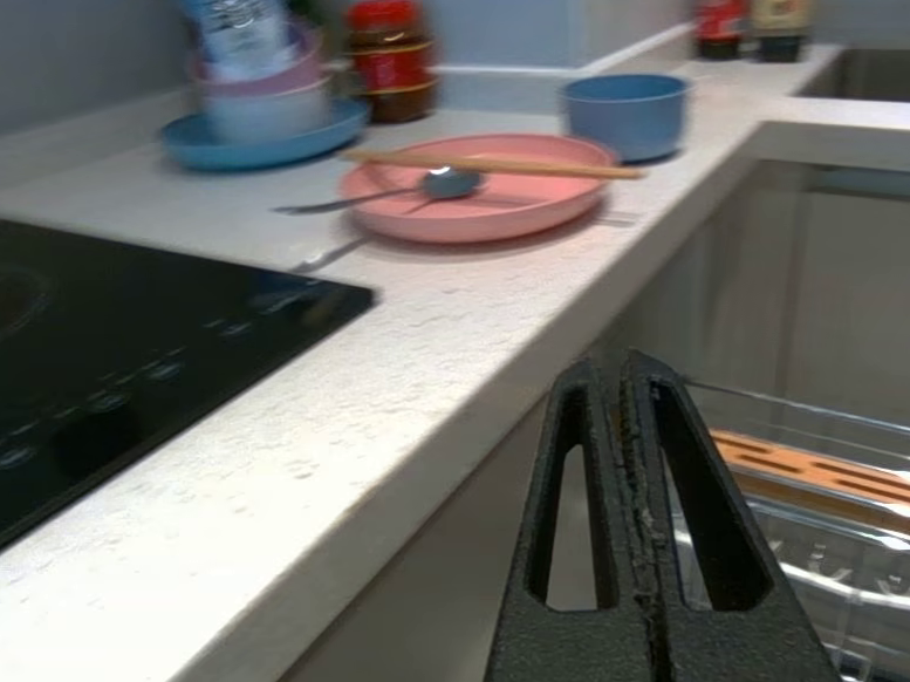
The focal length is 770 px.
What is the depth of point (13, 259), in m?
0.477
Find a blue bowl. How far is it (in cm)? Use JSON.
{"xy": [624, 107], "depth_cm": 59.5}
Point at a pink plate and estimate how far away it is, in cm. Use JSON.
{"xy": [478, 218], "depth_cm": 46.2}
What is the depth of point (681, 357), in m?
0.856
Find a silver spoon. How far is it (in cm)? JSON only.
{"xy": [446, 183], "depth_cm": 54.6}
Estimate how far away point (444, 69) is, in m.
0.818
